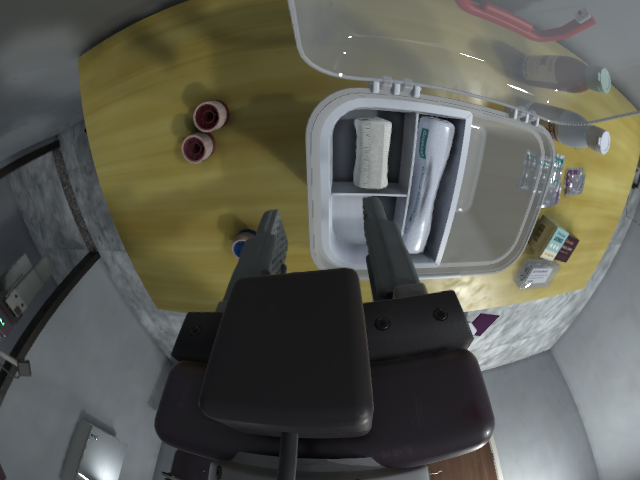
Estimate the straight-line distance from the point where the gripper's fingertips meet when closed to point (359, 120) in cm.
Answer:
7.9

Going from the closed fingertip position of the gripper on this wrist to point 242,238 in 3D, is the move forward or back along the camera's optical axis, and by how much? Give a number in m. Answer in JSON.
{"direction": "forward", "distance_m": 0.140}

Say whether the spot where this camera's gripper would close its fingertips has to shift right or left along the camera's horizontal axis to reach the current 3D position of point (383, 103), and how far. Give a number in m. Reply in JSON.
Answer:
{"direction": "right", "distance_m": 0.041}

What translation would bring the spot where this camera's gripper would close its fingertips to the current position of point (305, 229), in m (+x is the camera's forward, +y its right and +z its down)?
(0.158, -0.021, -0.002)

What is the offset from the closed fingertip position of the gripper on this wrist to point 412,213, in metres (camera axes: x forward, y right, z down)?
(0.043, 0.078, -0.011)

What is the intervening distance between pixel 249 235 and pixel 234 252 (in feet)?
0.103

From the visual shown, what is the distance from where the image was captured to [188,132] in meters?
0.244

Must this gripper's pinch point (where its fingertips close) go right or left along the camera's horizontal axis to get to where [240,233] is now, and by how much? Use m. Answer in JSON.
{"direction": "left", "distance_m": 0.106}

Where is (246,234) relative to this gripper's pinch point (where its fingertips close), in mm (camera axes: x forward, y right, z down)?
(148, -96, 5)

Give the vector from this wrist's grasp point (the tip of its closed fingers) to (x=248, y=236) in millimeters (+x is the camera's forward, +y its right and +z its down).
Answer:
(146, -93, 8)

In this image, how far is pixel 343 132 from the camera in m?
0.184

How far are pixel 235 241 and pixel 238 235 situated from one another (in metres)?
0.013

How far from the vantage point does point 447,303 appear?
0.218ft

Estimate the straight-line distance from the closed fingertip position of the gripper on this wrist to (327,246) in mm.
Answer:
55

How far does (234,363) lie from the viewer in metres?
0.040

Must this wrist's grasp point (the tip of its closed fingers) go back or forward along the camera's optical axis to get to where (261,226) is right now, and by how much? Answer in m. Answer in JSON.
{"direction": "back", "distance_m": 0.020}

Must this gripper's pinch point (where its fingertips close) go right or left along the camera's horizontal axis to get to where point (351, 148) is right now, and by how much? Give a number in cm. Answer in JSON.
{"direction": "right", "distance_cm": 2.4}

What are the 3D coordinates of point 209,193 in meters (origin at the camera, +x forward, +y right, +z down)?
(0.288, -0.141, -0.059)

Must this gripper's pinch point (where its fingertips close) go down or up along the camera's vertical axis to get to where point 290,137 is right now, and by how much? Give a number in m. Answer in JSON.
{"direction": "up", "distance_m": 0.100}
